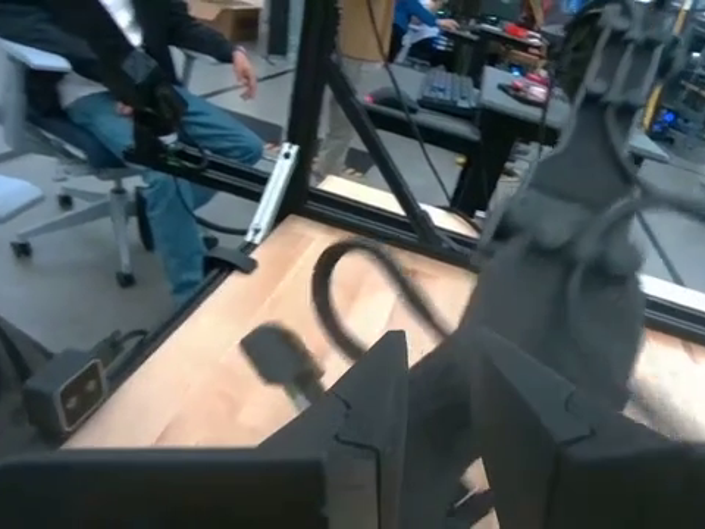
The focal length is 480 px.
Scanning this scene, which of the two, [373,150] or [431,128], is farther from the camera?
[431,128]

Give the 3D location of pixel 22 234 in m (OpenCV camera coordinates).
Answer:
(-1.191, -0.109, 1.827)

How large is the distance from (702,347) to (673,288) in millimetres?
151

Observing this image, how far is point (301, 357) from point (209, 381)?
0.237 meters

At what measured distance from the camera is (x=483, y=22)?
344.5 centimetres

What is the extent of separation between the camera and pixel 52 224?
1906 millimetres

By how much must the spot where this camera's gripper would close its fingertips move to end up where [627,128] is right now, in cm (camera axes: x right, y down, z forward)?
(15.0, -10.3, 17.0)

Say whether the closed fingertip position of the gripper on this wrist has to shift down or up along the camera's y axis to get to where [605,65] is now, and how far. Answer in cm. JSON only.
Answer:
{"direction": "up", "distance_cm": 15.0}

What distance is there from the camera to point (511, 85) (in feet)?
4.155

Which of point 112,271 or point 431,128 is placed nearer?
point 431,128

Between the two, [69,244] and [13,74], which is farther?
[69,244]

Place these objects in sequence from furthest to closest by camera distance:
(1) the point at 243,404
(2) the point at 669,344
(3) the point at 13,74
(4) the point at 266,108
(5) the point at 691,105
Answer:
(5) the point at 691,105 → (4) the point at 266,108 → (3) the point at 13,74 → (2) the point at 669,344 → (1) the point at 243,404

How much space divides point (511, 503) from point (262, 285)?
1.715 feet

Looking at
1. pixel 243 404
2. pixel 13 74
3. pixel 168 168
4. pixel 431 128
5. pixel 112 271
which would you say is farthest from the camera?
pixel 112 271

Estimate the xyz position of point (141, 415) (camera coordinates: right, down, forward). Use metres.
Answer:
(-0.174, 0.125, 0.409)

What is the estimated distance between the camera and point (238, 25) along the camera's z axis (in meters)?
5.014

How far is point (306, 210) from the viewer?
743mm

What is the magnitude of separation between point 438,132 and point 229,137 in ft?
2.609

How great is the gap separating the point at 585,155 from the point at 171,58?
5.747 ft

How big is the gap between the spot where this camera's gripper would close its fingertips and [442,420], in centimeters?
11.9

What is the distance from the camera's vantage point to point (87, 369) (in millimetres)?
377

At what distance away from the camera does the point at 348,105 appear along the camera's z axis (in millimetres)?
649

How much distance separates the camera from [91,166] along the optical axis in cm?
172.2

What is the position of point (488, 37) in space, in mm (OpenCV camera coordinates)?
(990, -1647, 3362)

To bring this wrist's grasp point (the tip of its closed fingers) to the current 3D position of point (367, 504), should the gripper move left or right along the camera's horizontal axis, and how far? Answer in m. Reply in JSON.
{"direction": "left", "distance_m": 0.019}

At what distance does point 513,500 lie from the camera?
0.257 ft

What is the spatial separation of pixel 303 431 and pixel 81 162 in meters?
1.950
